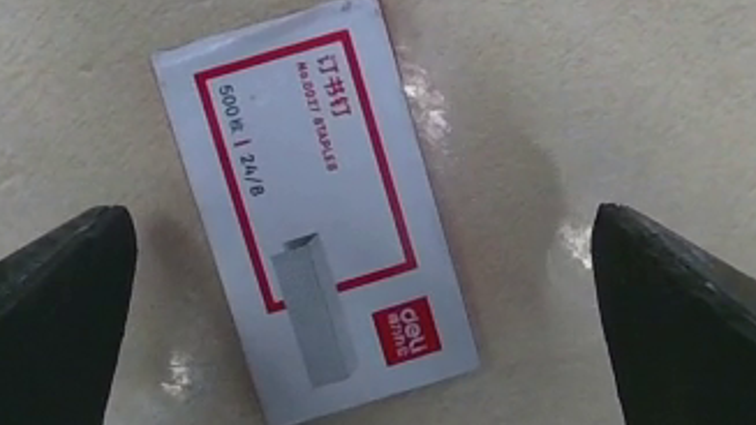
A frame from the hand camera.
Next: overall length of the red-and-white card. Answer in cm.
The longest measurement of the red-and-white card is around 6.7 cm.

teleop here, will the red-and-white card fit between the pads at 2 cm open?
No

Estimate depth: the red-and-white card. Answer in cm.
In camera coordinates, the red-and-white card has a depth of 15.3 cm.

